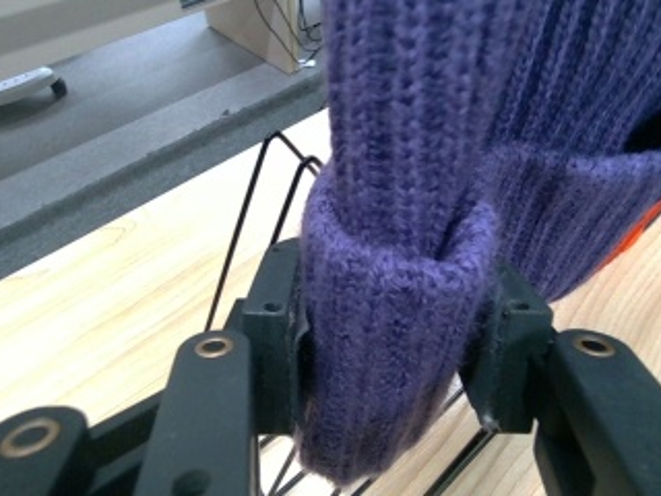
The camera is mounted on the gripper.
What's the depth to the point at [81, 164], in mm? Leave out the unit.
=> 1360
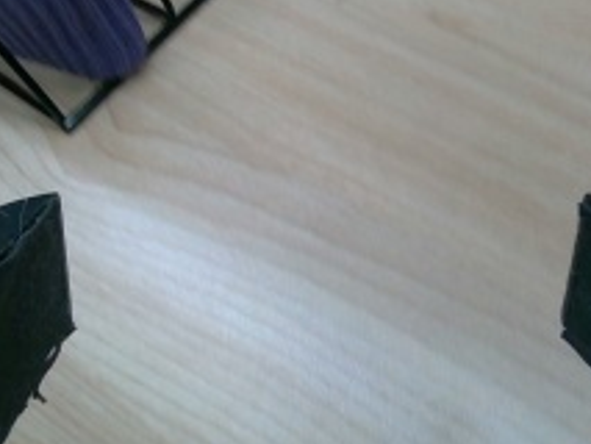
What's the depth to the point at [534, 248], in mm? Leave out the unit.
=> 189
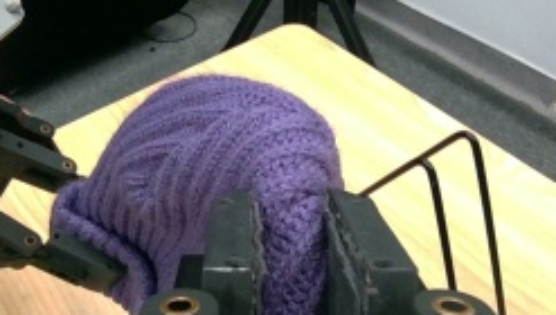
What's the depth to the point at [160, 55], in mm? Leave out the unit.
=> 1601
